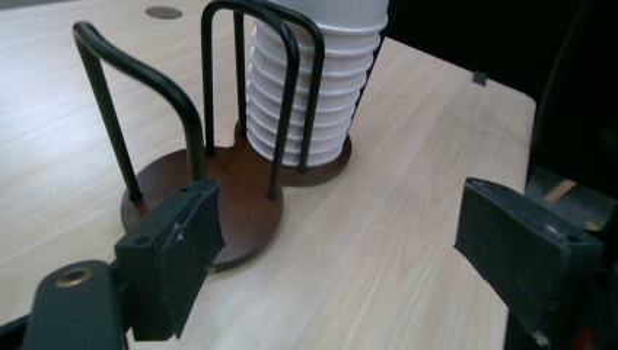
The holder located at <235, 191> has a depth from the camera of 23.0 cm.
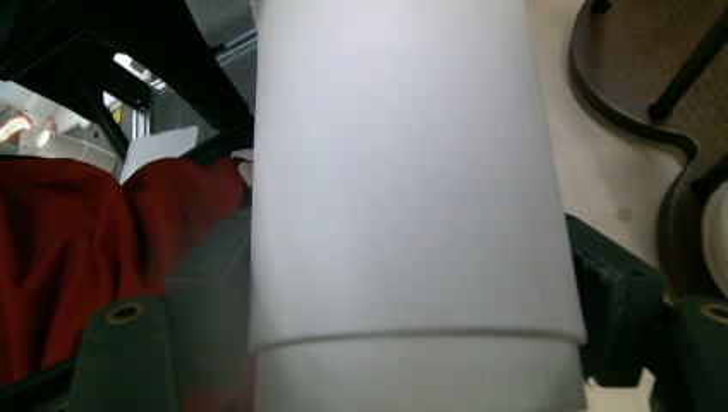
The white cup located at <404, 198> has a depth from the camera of 5.8 cm.
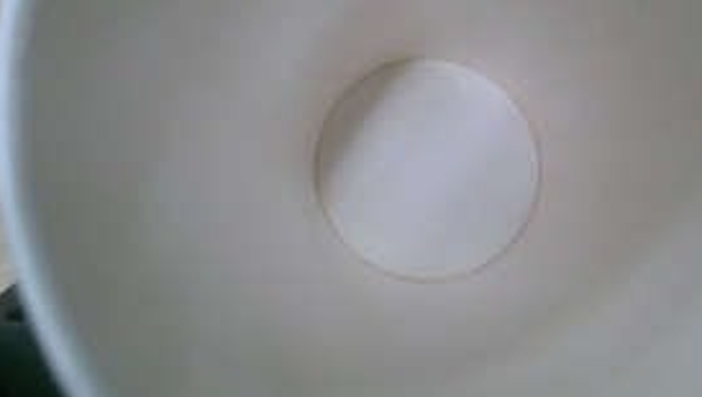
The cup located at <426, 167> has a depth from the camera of 8.5 cm.
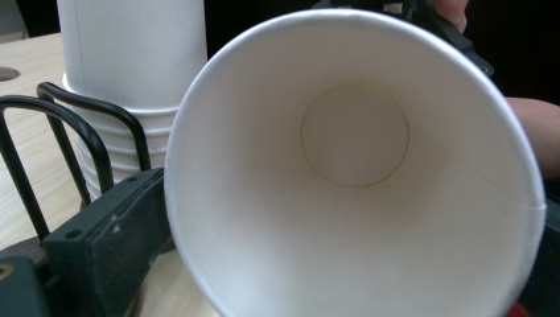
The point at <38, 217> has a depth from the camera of 18.9 cm.
